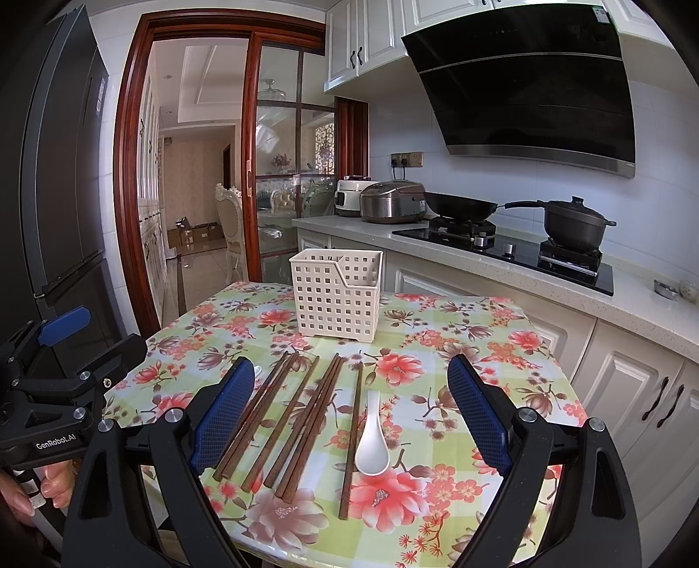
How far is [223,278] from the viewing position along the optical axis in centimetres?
307.3

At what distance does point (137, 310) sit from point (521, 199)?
80.54 inches

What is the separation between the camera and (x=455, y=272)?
2.465ft

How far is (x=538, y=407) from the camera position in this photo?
0.289 m

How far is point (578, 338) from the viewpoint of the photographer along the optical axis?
0.469 m

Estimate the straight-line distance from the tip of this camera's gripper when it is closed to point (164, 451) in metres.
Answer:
0.094

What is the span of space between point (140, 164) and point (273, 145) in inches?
45.44

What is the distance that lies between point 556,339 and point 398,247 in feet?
1.895

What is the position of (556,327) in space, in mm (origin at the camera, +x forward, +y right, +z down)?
(519, 504, 96)

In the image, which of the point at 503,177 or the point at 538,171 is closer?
the point at 538,171

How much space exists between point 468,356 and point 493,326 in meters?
0.143

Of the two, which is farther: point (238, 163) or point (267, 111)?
point (238, 163)

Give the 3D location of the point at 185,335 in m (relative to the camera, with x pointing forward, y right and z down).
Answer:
(0.481, -0.346, 0.098)

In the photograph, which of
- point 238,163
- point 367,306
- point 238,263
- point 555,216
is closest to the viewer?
point 367,306

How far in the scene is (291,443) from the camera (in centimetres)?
26.8

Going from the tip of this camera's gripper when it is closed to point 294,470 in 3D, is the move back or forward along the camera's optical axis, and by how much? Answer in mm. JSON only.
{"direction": "forward", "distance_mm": 104}

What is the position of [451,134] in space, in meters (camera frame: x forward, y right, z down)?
(1.048, 0.469, -0.721)

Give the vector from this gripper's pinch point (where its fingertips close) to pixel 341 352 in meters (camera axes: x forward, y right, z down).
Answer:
(0.319, -0.018, 0.070)

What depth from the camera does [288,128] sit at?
1496 mm

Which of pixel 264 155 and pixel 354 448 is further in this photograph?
pixel 264 155

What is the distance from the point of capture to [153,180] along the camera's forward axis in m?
2.256

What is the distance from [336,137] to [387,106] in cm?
42.3

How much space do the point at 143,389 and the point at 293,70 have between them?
1931 mm

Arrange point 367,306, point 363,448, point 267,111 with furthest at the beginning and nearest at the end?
point 267,111
point 367,306
point 363,448

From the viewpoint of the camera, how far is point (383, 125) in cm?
155.3

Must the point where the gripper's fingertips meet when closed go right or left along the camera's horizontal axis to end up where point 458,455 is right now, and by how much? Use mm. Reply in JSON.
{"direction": "right", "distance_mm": 120}

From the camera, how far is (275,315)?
57.8cm
